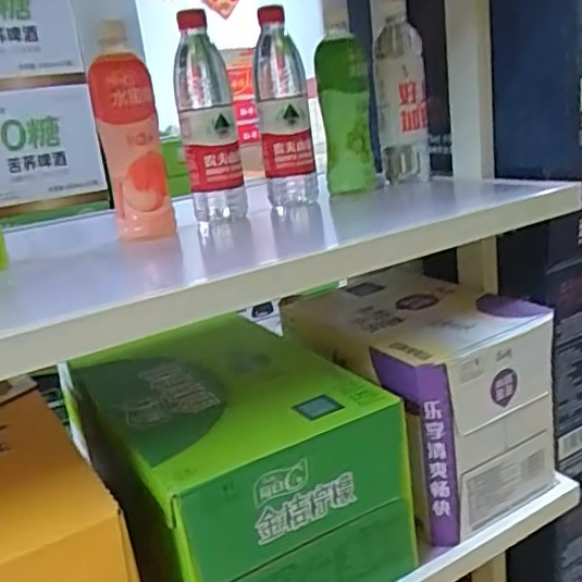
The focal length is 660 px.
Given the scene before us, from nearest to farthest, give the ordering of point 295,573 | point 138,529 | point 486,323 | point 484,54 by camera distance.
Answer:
point 295,573, point 138,529, point 486,323, point 484,54

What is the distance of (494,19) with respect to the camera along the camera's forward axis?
0.823 metres

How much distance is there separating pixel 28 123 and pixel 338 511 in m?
1.029

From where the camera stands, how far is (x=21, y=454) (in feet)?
2.097

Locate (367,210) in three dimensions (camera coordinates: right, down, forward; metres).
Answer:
(0.103, -0.109, 0.889)

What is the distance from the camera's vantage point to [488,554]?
0.744 metres

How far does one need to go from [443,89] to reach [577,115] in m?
0.193

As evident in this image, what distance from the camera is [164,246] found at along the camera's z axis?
0.724 meters

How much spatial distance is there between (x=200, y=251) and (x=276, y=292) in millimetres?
268

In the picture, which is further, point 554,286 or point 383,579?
point 554,286

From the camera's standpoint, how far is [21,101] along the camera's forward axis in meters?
1.269

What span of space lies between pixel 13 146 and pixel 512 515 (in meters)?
1.117

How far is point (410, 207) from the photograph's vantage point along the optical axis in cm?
88.7

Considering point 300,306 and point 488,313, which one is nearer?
point 488,313

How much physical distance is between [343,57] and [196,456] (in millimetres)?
490

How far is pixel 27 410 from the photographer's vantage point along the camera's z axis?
0.718 meters

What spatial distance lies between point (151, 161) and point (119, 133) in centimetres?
4.4

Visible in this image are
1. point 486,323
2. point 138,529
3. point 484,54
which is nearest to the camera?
point 138,529

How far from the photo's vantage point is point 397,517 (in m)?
0.669

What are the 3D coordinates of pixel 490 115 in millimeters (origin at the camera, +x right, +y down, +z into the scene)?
(261, -230, 860)

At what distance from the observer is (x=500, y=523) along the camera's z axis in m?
0.772

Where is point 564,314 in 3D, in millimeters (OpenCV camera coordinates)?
(353, 31, 844)

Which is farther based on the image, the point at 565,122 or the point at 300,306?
the point at 300,306
